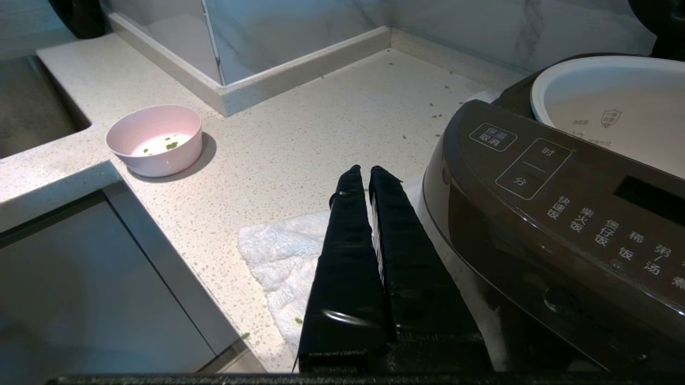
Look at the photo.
**Question:** How far into the scene is the surface at 217,218, counting from the camera? Use millimetres.
**Answer:** 402

**Question:** How far into the scene is the surface at 540,89, counting from the camera? Use millimetres.
**Answer:** 239

**Question:** How far into the scene is the surface at 623,91, counting from the camera? Use millimetres.
**Answer:** 304

**Question:** How far into the scene is the surface at 36,198, counting from the camera? Use millimetres.
**Answer:** 436

**Question:** How far into the scene is the surface at 100,238, counting from the camera? Use millimetres.
**Answer:** 530

